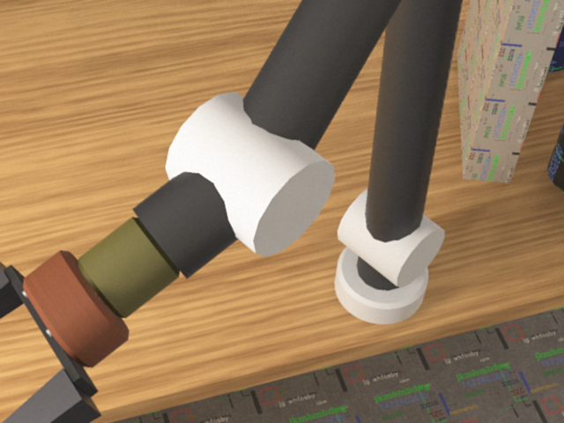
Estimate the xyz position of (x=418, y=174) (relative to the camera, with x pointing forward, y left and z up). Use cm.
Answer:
(97.1, -11.7, 3.2)

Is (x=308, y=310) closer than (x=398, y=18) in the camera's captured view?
No

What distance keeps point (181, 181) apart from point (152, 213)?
2.6cm

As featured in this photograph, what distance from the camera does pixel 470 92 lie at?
1263mm

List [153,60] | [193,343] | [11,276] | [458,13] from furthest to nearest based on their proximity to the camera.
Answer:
[153,60] → [193,343] → [458,13] → [11,276]

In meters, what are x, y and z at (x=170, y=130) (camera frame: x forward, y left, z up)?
(1.279, 0.126, 0.091)

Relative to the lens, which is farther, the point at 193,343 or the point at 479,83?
the point at 479,83

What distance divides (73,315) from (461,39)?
0.83 m

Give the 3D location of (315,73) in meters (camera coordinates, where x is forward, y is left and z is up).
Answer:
(0.673, -0.020, 0.082)

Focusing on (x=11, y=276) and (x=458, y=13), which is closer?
(x=11, y=276)

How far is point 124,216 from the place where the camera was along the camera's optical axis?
47.18 inches

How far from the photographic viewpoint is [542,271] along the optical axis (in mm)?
1186

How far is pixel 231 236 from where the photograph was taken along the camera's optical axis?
674 mm

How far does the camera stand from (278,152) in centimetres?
65.6

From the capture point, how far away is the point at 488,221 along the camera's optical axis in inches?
48.20

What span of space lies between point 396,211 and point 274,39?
444 millimetres

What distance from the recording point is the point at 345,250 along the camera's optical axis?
3.758 ft

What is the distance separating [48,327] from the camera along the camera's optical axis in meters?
0.65

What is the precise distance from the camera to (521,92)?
1151 mm

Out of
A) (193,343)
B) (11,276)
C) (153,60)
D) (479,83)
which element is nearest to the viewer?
(11,276)

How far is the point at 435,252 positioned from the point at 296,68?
0.47 meters

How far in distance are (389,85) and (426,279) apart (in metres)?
0.30

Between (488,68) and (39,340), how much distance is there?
529 millimetres
